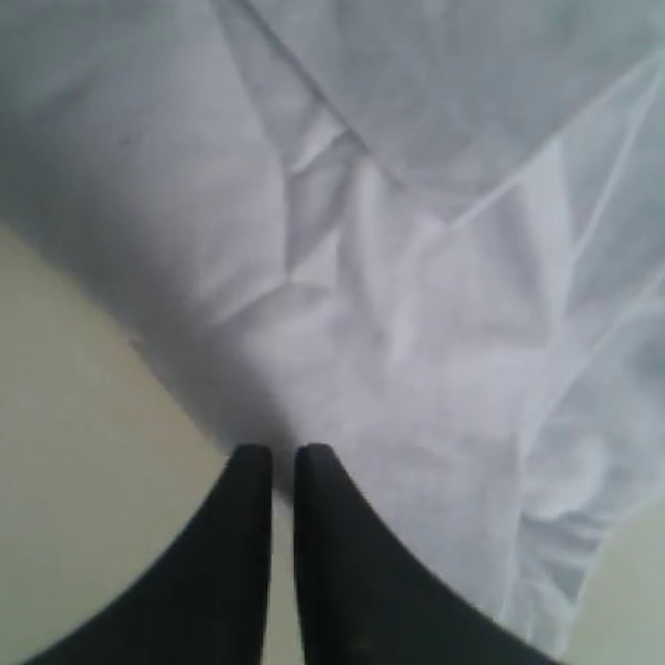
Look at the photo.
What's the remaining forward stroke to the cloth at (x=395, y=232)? Roughly 0.046 m ahead of the tips.
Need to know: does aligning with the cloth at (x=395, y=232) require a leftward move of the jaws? no
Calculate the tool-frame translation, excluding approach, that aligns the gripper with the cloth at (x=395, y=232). Go 0.026 m right and 0.034 m up.
